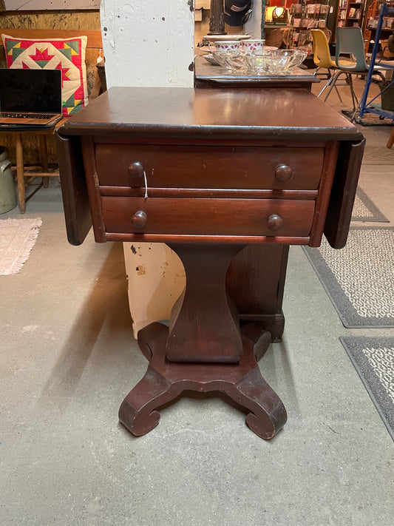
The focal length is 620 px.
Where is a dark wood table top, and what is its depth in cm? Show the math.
Pixel: (212, 127)
Edges: (57, 132), (363, 138)
Apparent size = √((363 − 57)² + (138 − 132)²) = 306 px
Physical size ≈ 58.7 cm
Depth = focal length × physical size ÷ apparent size = 620 × 58.7 ÷ 306 = 118.9 cm
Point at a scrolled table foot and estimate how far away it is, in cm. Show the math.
Pixel: (260, 405)
Edges: (245, 375), (275, 434)
Apparent size = √((275 − 245)² + (434 − 375)²) = 66 px
Physical size ≈ 15.5 cm
Depth = focal length × physical size ÷ apparent size = 620 × 15.5 ÷ 66 = 145.6 cm
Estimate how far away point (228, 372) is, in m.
1.501
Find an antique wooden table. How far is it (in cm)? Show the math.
Pixel: (208, 217)
Edges: (202, 389), (211, 90)
Apparent size = √((211 − 202)² + (389 − 90)²) = 299 px
Physical size ≈ 58.6 cm
Depth = focal length × physical size ÷ apparent size = 620 × 58.6 ÷ 299 = 121.5 cm
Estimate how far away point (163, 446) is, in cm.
143.9
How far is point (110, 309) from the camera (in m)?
1.879
